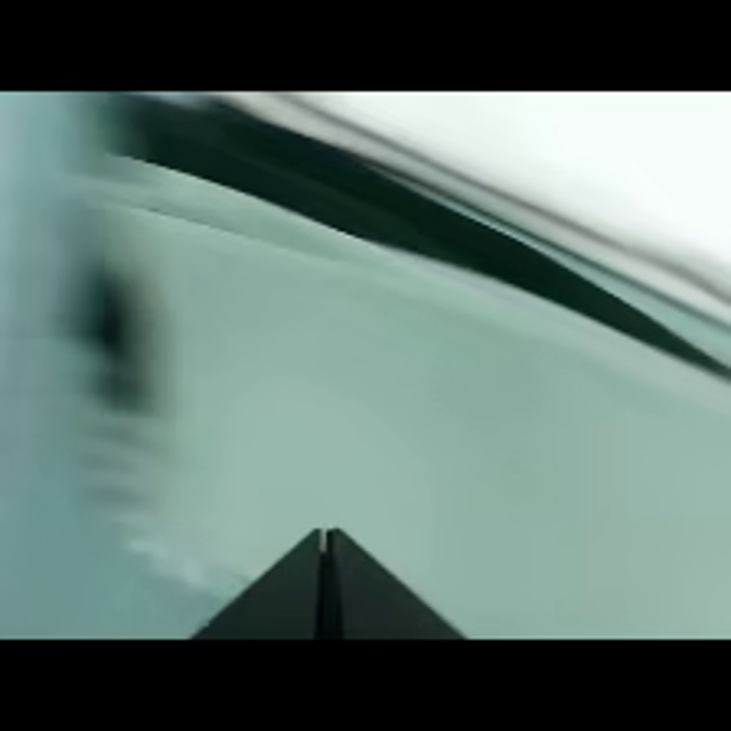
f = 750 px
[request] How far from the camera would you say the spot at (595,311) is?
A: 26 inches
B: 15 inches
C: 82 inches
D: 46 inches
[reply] B
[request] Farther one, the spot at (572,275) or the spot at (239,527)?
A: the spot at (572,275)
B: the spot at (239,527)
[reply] B
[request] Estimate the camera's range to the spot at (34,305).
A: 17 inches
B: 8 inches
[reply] A
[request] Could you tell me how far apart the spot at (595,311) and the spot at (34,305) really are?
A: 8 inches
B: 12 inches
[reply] B
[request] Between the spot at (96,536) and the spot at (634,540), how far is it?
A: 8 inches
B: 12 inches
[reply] B
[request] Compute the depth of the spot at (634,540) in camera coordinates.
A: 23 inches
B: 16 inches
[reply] B
